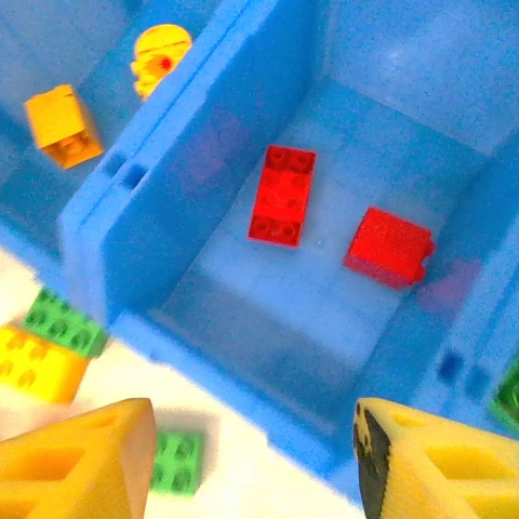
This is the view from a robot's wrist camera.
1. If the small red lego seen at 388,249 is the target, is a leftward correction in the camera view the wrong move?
yes
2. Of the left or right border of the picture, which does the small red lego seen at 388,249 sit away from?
left
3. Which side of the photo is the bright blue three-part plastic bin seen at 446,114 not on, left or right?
left
